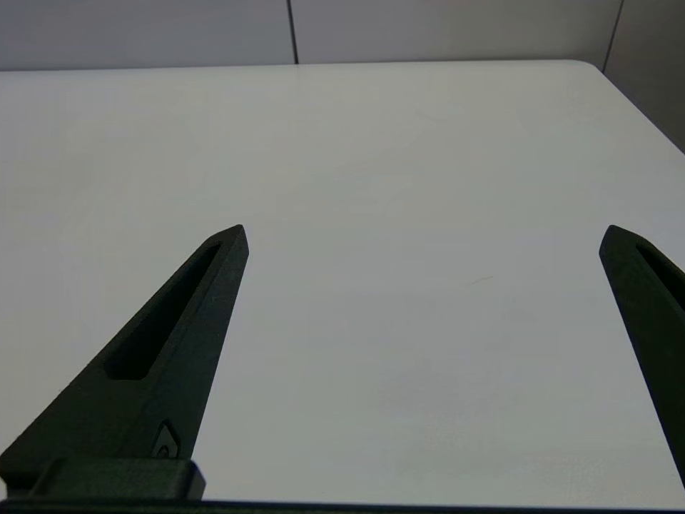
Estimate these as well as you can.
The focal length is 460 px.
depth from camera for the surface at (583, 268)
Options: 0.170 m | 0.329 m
0.329 m
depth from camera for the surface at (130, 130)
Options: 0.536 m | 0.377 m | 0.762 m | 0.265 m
0.536 m
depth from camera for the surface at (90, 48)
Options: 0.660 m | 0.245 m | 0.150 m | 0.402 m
0.660 m
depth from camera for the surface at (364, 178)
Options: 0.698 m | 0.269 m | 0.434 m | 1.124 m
0.434 m
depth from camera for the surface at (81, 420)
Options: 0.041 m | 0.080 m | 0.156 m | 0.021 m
0.080 m
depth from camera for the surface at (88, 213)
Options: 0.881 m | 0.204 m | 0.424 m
0.424 m
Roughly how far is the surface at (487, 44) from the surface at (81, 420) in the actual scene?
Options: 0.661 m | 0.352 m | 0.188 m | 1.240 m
0.661 m
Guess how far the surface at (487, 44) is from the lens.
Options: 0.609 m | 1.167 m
0.609 m
